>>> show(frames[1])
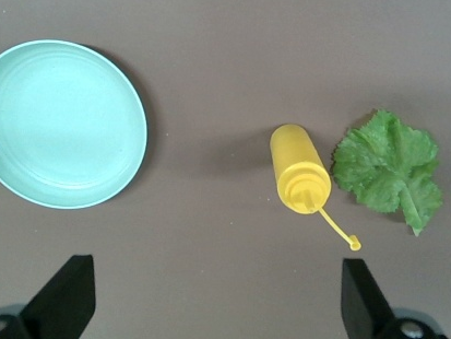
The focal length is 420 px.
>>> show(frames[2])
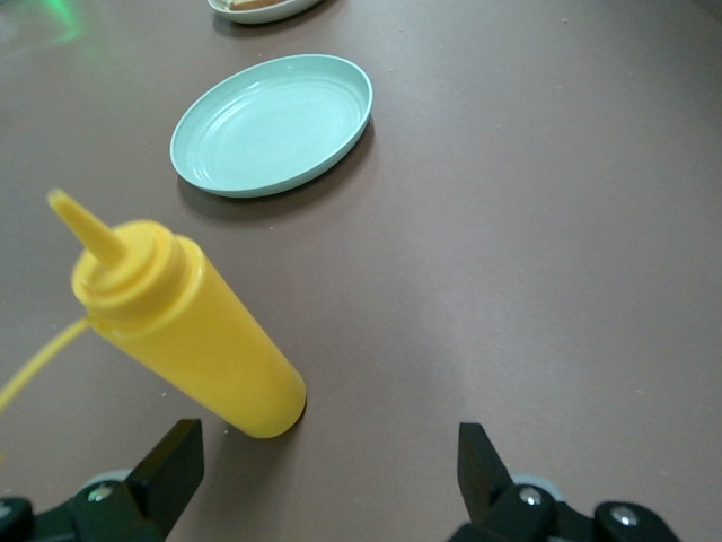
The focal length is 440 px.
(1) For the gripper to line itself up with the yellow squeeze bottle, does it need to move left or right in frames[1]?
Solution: Right.
